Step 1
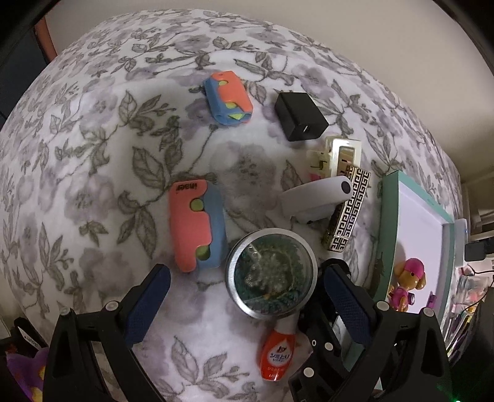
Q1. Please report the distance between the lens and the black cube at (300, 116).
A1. 16.4 cm

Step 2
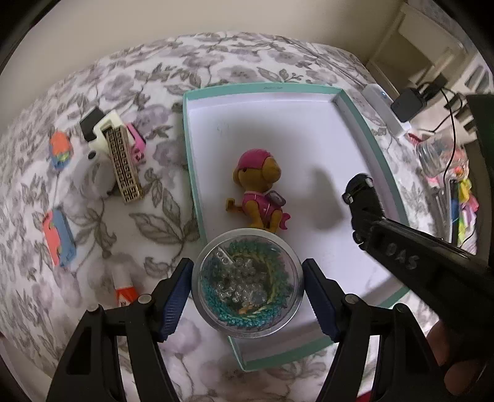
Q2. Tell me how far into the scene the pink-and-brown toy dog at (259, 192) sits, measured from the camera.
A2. 16.5 cm

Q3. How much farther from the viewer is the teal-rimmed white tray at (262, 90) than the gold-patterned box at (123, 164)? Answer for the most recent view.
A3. 5.3 cm

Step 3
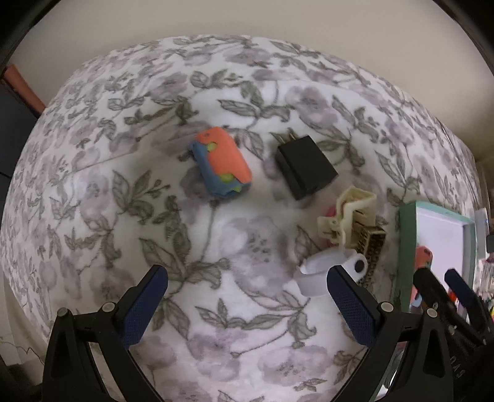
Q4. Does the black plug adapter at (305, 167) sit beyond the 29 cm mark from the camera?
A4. No

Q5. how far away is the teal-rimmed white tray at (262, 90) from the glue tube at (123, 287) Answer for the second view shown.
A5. 27.2 cm

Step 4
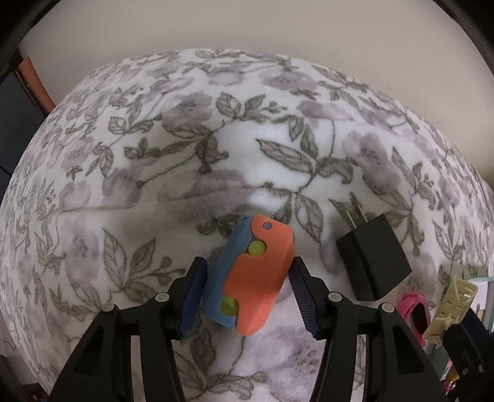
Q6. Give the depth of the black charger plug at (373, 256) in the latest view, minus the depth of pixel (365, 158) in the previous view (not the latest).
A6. -9.2 cm

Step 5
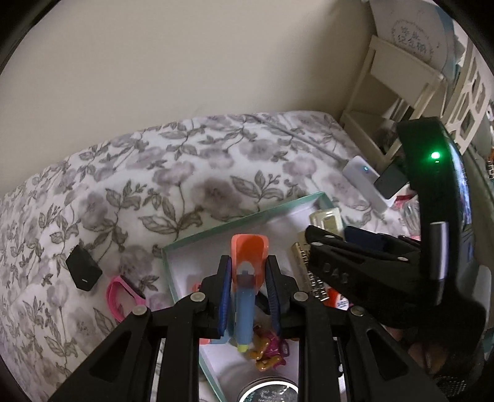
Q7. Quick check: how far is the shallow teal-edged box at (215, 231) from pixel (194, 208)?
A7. 6.0 cm

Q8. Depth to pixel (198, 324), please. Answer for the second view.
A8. 15.2 cm

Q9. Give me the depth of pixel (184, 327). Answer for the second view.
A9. 15.0 cm

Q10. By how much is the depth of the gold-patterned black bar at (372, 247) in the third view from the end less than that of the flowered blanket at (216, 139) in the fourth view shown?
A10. 3.6 cm

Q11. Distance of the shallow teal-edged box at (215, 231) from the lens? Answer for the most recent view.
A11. 21.9 cm

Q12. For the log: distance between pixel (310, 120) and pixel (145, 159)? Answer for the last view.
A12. 37.9 cm

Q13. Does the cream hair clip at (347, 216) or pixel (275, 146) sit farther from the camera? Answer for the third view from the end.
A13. Pixel (275, 146)

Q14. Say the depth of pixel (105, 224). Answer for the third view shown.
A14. 17.4 cm

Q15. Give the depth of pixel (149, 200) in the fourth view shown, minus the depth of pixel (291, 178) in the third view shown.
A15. -2.5 cm

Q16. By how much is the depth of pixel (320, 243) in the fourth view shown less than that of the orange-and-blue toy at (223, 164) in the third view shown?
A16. 3.8 cm

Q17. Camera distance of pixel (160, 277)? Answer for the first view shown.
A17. 9.6 cm

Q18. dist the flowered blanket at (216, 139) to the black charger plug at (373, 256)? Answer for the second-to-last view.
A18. 15.8 cm

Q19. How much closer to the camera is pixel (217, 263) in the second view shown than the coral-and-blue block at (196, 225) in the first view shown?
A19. 2.7 cm

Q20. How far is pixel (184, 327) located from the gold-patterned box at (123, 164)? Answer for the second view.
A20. 16.7 cm

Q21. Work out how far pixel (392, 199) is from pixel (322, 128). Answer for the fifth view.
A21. 23.3 cm

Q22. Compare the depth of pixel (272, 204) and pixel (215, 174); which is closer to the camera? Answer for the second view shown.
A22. Pixel (272, 204)

